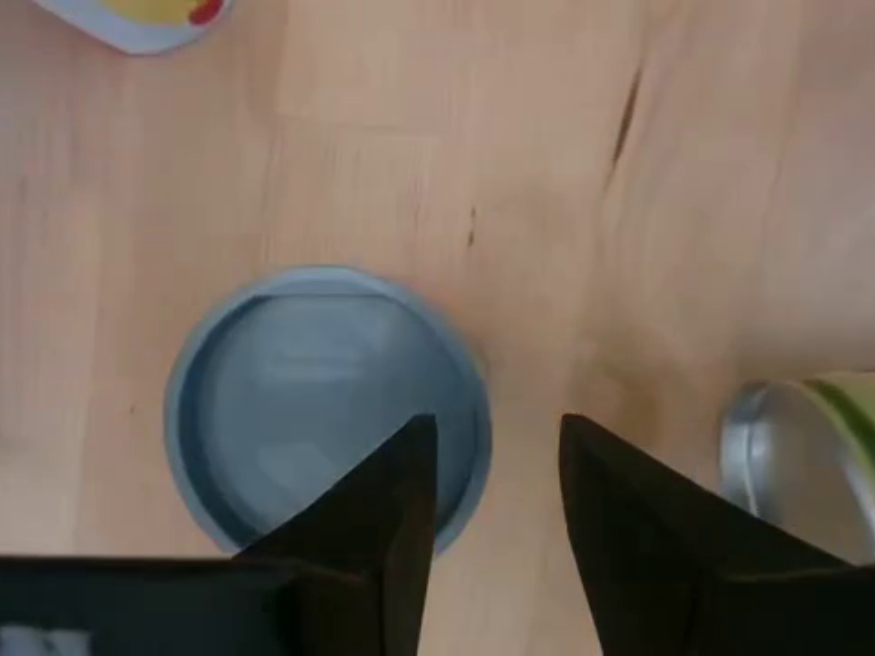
Would pushing the upright can located at (325, 418) to the left, as seen from the camera, move it toward the tipped can located at (874, 463)?
no
If pixel size alone were used to judge real size, would that method underestimate or overestimate the upright can located at (325, 418) relative to the tipped can located at (874, 463)?
underestimate
In the camera's view, which direction should the gripper travel to reach the tipped can located at (874, 463), left or right?
right
